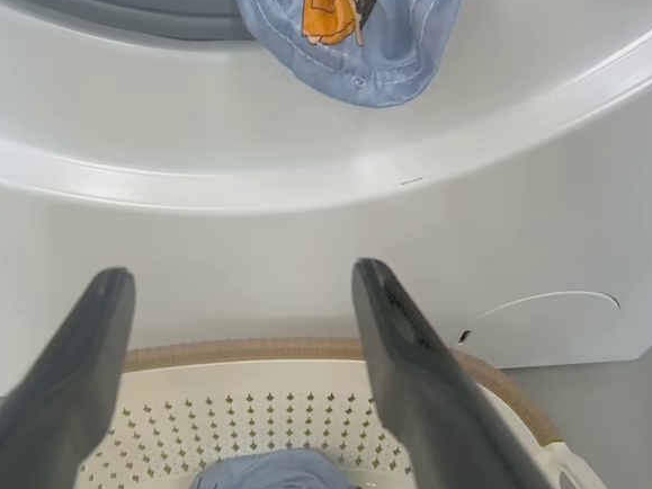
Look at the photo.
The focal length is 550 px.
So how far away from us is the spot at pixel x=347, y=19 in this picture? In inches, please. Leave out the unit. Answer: 6.8
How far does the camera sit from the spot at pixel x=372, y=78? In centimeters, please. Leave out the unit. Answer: 18.5
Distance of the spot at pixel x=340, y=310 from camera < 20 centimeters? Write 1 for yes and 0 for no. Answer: 0
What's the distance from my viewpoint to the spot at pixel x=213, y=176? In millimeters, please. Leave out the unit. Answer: 254
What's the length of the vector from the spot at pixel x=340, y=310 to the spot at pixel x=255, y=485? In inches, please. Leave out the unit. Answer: 4.9
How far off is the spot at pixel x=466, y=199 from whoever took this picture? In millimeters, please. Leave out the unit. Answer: 271
